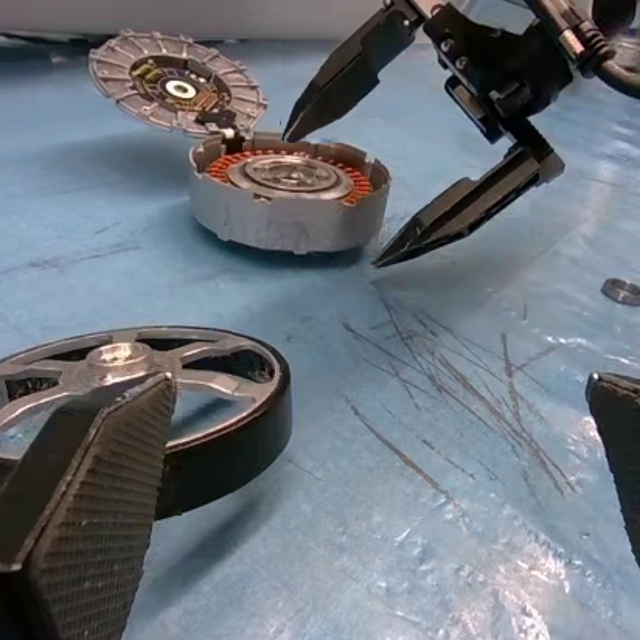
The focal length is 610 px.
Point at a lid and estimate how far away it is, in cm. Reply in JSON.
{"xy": [177, 84], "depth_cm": 32.1}
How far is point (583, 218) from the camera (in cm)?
38.2
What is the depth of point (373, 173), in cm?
29.3
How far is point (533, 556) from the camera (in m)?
0.159
